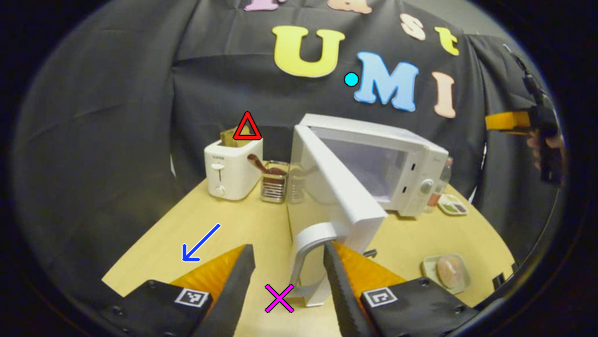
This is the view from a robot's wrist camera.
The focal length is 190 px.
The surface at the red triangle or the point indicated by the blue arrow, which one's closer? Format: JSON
{"result": "point indicated by the blue arrow"}

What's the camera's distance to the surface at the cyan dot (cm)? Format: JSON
{"result_cm": 81.0}

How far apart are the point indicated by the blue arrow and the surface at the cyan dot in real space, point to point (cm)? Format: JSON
{"result_cm": 102.6}

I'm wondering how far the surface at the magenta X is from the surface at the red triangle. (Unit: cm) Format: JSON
{"result_cm": 80.3}

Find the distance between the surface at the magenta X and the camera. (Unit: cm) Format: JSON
{"result_cm": 26.1}

